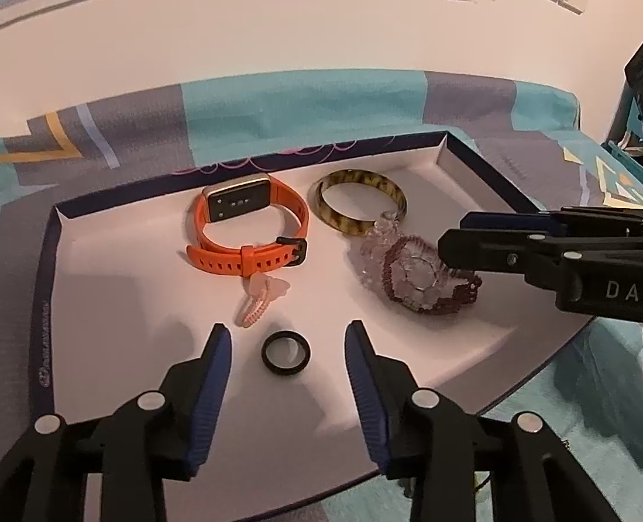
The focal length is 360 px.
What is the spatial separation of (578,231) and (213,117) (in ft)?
0.93

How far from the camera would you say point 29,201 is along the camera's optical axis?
0.20 metres

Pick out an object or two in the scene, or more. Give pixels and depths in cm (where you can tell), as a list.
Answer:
- orange watch band [251, 230]
- white tray [120, 307]: 16.4 cm
- black ring [286, 354]
- small pink charm [258, 298]: 17.5 cm
- tortoiseshell bangle [360, 207]
- bracelet [417, 275]

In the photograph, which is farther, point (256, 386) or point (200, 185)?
point (200, 185)

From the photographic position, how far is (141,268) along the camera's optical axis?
182mm

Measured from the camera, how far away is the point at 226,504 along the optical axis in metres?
0.11

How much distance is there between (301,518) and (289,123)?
302 millimetres

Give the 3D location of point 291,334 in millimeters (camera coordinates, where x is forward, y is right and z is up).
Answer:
(166, -14, -34)

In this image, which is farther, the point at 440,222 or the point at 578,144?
the point at 578,144

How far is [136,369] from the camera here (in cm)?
14.5

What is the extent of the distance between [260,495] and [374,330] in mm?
95

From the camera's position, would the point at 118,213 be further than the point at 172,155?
No

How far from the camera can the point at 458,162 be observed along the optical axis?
27.0 centimetres

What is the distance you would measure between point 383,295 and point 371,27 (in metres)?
0.27

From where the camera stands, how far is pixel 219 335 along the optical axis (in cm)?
10.9

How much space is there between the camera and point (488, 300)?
19.6 cm

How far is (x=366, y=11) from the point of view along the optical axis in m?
0.28

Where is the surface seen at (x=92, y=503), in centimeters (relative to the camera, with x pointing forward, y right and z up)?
(9.6, -8.7, -9.9)
